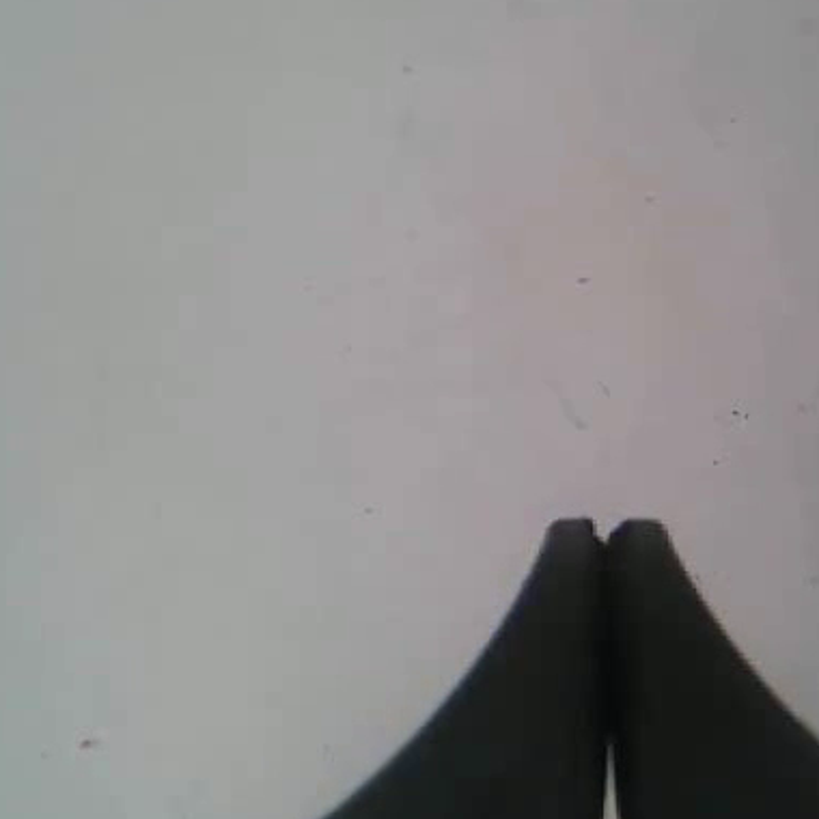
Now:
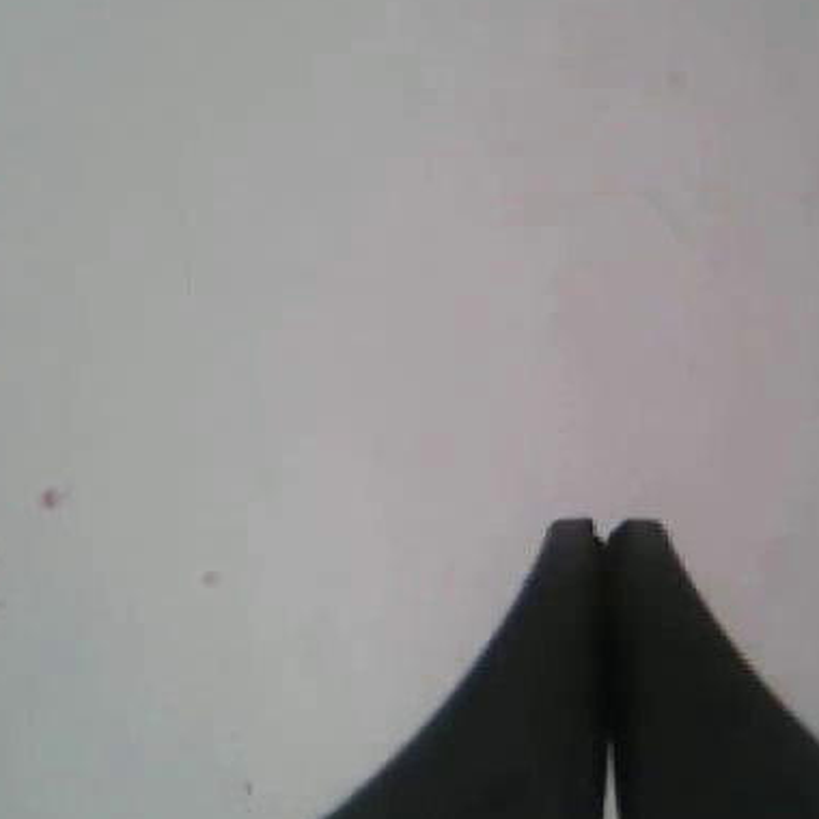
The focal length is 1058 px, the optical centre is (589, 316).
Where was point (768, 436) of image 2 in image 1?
hidden
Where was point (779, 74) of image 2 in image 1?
[671, 282]
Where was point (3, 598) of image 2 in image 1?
out of view
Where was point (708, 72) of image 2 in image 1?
[608, 273]
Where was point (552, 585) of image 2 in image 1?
on the gripper
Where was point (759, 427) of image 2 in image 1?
hidden
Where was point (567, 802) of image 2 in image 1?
on the gripper
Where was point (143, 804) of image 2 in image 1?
out of view
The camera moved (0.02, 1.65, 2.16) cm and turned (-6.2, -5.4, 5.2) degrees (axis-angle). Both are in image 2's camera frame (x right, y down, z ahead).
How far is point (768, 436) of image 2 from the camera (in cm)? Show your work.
In image 1: hidden, so can't triangulate
Depth by eye ≈ 24.8 cm
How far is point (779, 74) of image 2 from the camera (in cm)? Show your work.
In image 1: (671, 282)
Lens distortion: small
Without the rotation = (671, 282) rotated by (6.2, 5.4, -5.2) degrees = (765, 153)
Disparity in y = 153 − 74 = 79 px
Pixels from centre = 153 − 316 = -163 px
Depth = (focal length × move down − pixels from centre × move ahead) ÷ disparity = (1058 × 1.65 − (-163) × 2.16) ÷ 79 = (1745.7 − (-352.08)) ÷ 79 = 2097.78 ÷ 79 = 26.6 cm
